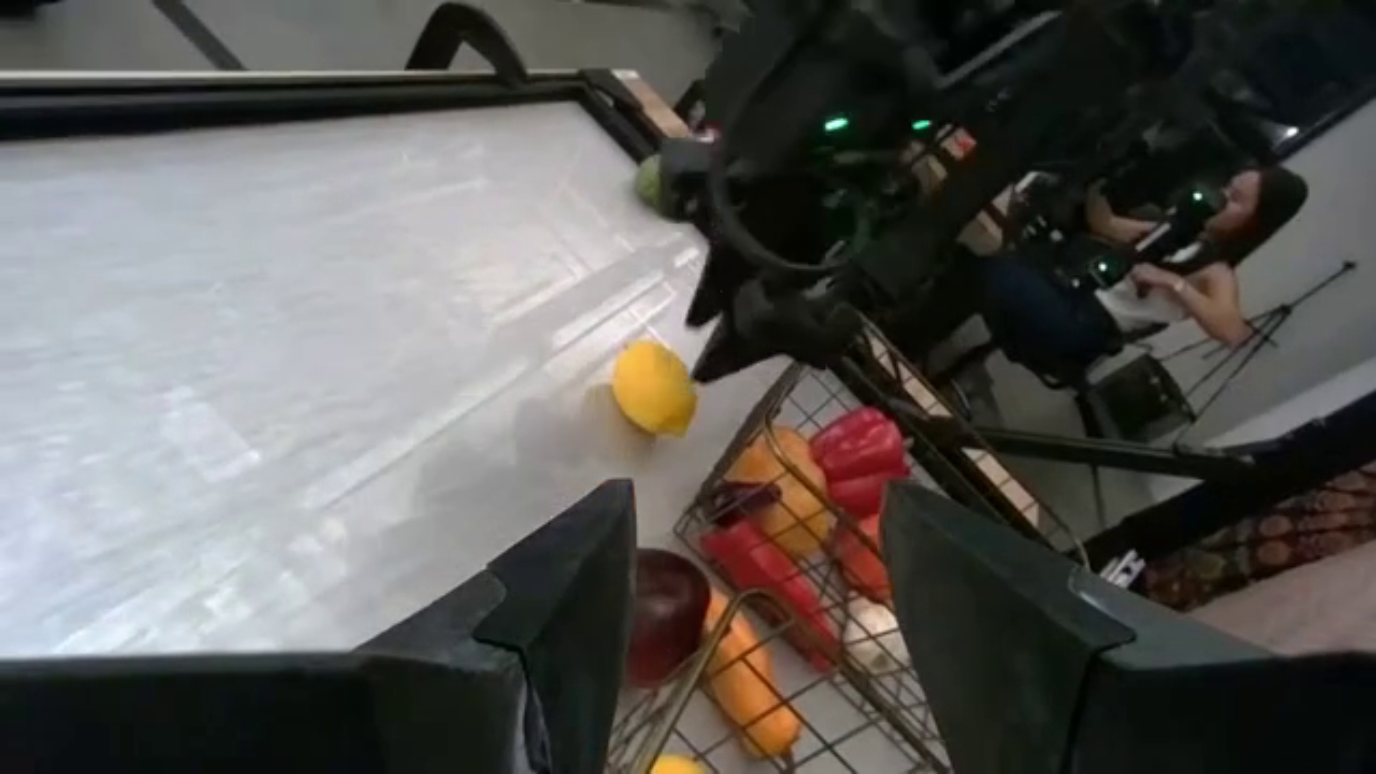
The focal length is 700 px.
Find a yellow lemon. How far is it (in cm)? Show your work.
Location: (652, 383)
Edges: (620, 355), (687, 422)
Size in the image = √((687 − 620)² + (422 − 355)²) = 95 px
Actual size ≈ 6.5 cm
Depth = focal length × actual size / size in the image = 700 × 6.5 / 95 = 47.9 cm
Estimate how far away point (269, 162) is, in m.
0.42
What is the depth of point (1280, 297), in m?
3.62
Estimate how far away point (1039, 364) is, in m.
2.37
